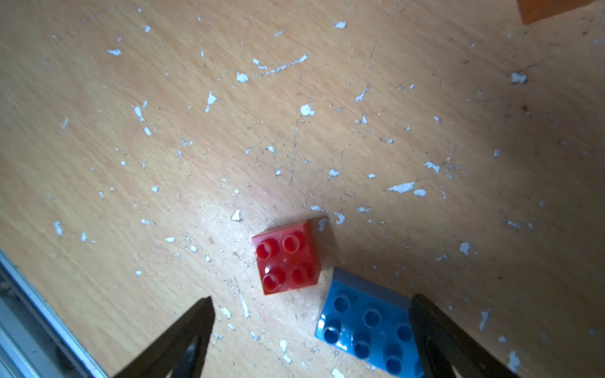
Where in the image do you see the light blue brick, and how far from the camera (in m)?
(367, 327), 0.107 m

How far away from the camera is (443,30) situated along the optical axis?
0.122m

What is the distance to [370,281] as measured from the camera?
0.127 meters

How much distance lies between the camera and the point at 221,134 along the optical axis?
144 mm

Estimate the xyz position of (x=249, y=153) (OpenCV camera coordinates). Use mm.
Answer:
(-38, -21, 141)

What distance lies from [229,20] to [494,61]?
16.4 cm

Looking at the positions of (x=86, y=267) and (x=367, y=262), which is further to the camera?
(x=86, y=267)

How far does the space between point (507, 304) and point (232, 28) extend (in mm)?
228

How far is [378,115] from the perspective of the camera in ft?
0.417

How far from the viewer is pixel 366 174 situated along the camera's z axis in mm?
128

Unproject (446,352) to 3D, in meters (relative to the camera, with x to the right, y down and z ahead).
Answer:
(0.049, 0.053, 0.073)

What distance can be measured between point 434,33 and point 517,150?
0.251 feet

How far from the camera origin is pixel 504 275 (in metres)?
0.116

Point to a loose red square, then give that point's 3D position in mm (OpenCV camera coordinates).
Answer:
(285, 259), at (-11, 37, 116)

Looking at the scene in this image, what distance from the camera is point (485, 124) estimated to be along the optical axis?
0.118 metres

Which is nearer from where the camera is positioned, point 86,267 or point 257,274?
point 257,274

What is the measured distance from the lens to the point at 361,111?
0.129 m

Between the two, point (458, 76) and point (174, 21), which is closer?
point (458, 76)

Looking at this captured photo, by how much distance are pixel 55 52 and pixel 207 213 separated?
0.178 metres
